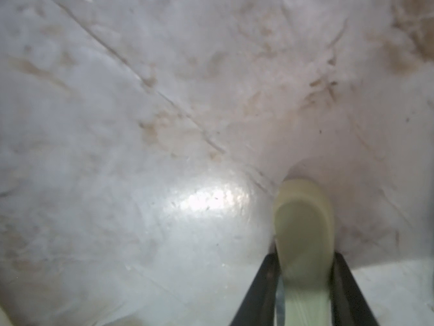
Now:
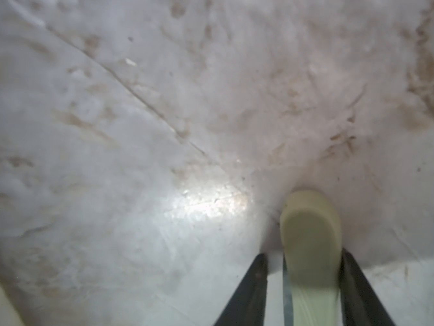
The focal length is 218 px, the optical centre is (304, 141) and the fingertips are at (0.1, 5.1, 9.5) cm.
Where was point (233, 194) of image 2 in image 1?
[207, 151]
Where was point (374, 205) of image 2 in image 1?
[361, 161]
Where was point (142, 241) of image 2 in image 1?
[114, 206]
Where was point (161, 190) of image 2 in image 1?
[130, 148]
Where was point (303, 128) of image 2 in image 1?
[279, 73]
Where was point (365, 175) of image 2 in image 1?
[349, 127]
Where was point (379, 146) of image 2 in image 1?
[363, 93]
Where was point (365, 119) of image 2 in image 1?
[347, 62]
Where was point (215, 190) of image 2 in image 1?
[188, 147]
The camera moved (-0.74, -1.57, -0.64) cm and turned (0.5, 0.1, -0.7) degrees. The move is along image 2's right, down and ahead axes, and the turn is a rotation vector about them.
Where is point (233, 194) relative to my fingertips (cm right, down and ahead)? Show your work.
Match in image 1: (207, 151)
Lens distortion: small
Without the rotation = (207, 151) rotated by (-0.5, -0.1, 0.7) degrees = (206, 152)
Shift in y = 152 - 194 = -42 px
Pixels from centre = 152 - 141 = 11 px
Depth = (focal length * move down - pixels from centre * move ahead) / shift = (218 * (-1.57) - 11 * (-0.64)) / (-42) = (-342.26 - (-7.04)) / (-42) = -335.22 / (-42) = 8.0 cm
Right of the camera = (x - centre x) * depth / focal length = (233 - 304) * 8.0 / 218 = -2.6 cm
Down from the camera = (y - centre y) * depth / focal length = (194 - 141) * 8.0 / 218 = 1.9 cm
Offset = (right, down, depth) - fingertips = (-2.6, 1.9, 8.0) - (0.1, 5.1, 9.5) = (-2.7, -3.2, -1.5) cm
Between the fingers? no
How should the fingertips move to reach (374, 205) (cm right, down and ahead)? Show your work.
Match in image 1: (361, 161)
Lens distortion: small, but non-square pixels can throw off triangulation
Depth: about 8.7 cm
Right of the camera: about 2.8 cm
Down from the camera: about 2.4 cm
Offset = (right, down, depth) - fingertips = (2.8, 2.4, 8.7) - (0.1, 5.1, 9.5) = (2.7, -2.7, -0.8) cm
Between the fingers? no
